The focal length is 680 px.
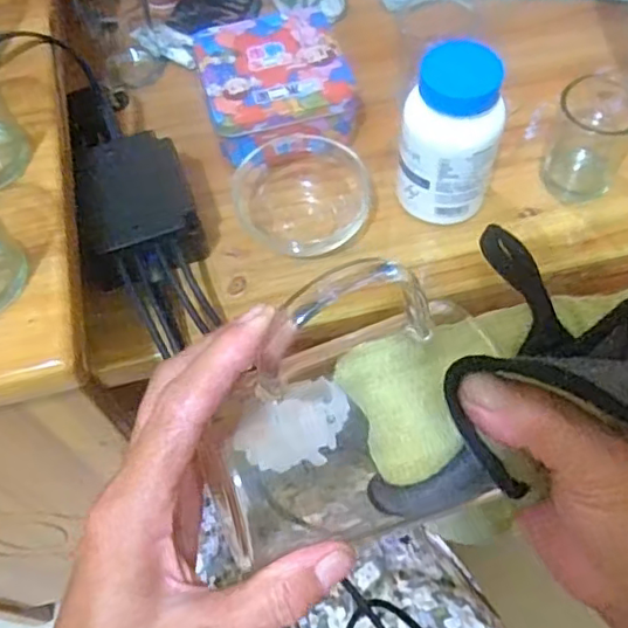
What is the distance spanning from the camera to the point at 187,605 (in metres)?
0.231

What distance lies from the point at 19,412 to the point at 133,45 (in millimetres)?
310

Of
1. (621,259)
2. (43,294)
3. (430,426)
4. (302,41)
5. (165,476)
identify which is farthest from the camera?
(302,41)

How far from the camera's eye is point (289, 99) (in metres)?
0.463

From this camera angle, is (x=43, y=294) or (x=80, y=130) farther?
(x=80, y=130)

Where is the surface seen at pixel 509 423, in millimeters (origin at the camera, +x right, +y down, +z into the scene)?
(66, 37, 232)

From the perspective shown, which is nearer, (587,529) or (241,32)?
(587,529)

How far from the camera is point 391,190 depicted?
480 mm

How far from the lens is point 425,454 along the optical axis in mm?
251

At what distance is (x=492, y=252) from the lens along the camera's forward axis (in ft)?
0.916

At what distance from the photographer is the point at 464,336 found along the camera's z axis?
0.267 meters

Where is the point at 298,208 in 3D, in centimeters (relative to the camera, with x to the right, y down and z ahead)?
(-1.0, -7.2, 46.8)

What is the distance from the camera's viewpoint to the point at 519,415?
0.231 metres

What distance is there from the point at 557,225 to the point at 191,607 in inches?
13.59

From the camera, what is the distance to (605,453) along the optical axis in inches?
9.22

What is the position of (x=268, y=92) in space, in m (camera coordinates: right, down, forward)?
(-0.031, -0.150, 0.464)

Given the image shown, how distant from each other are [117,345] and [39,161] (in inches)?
4.92

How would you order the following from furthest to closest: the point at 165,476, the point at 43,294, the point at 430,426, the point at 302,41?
the point at 302,41 > the point at 43,294 > the point at 430,426 > the point at 165,476

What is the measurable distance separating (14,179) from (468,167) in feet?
0.856

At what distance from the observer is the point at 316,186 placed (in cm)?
46.7

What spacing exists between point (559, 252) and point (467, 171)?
0.088 m

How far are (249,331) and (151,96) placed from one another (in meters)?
0.368
